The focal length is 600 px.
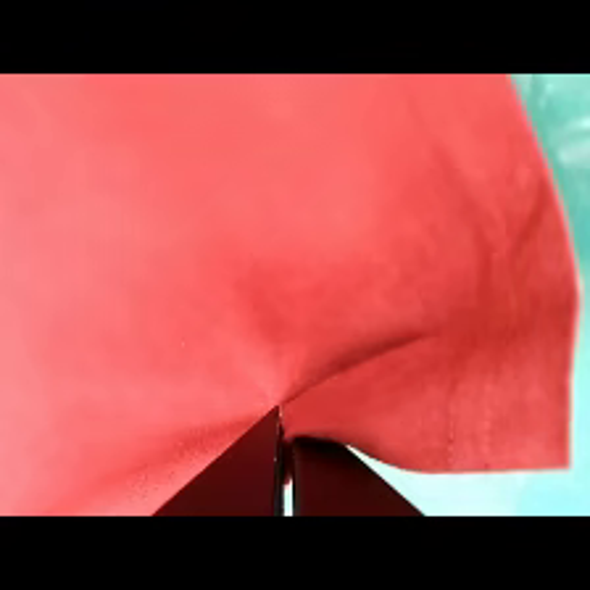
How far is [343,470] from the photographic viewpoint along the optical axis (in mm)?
123

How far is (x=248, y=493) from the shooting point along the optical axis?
0.378 ft
